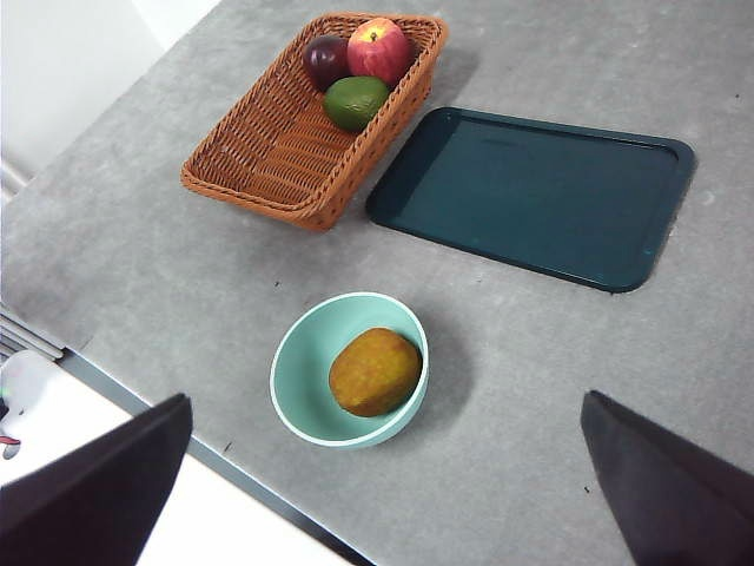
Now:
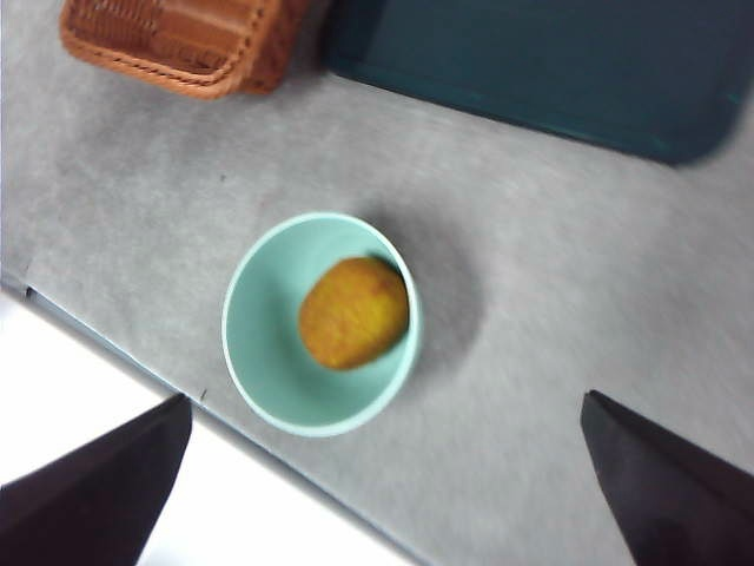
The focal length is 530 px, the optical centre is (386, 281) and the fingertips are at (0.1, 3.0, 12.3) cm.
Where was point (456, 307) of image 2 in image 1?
[452, 379]
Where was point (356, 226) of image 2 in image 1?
[389, 303]
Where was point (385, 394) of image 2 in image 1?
[392, 424]
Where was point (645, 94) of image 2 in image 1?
[590, 248]
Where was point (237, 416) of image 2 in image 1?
[254, 464]
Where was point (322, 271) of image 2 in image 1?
[354, 337]
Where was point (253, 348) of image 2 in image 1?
[290, 391]
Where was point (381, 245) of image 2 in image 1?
[405, 318]
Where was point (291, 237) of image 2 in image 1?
[335, 311]
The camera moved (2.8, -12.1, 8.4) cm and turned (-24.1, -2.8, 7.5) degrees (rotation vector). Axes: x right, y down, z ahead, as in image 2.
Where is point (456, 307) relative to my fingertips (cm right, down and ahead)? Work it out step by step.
Match in image 1: (452, 379)
Lens distortion: small
With the camera's turn undone = (452, 379) rotated by (24.1, 2.8, -7.5) degrees = (478, 141)
Parallax in y = 141 − 307 = -166 px
Pixels from centre = 141 − 281 = -140 px
Depth = (focal length × move down − pixels from centre × move ahead) / parallax = (530 × (-12.1) − (-140) × 8.4) / (-166) = (-6413 − (-1176)) / (-166) = -5237 / (-166) = 31.5 cm
Right of the camera = (x − centre x) × depth / focal length = (456 − 386) × 31.5 / 530 = 4.2 cm
Down from the camera = (y − centre y) × depth / focal length = (307 − 281) × 31.5 / 530 = 1.5 cm
Offset = (right, down, depth) − fingertips = (4.2, 1.5, 31.5) − (0.1, 3.0, 12.3) = (4.1, -1.5, 19.2) cm
Between the fingers? no
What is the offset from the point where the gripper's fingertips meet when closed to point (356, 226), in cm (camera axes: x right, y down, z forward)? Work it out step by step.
Match in image 1: (389, 303)
Lens distortion: small
With the camera's turn undone = (389, 303) rotated by (24.1, 2.8, -7.5) degrees = (404, 68)
Parallax in y = 68 − 226 = -158 px
Pixels from centre = 68 − 281 = -213 px
Depth = (focal length × move down − pixels from centre × move ahead) / parallax = (530 × (-12.1) − (-213) × 8.4) / (-158) = (-6413 − (-1789.2)) / (-158) = -4623.8 / (-158) = 29.3 cm
Right of the camera = (x − centre x) × depth / focal length = (356 − 386) × 29.3 / 530 = -1.7 cm
Down from the camera = (y − centre y) × depth / focal length = (226 − 281) × 29.3 / 530 = -3.0 cm
Offset = (right, down, depth) − fingertips = (-1.7, -3.0, 29.3) − (0.1, 3.0, 12.3) = (-1.8, -6.0, 17.0) cm
Between the fingers? no
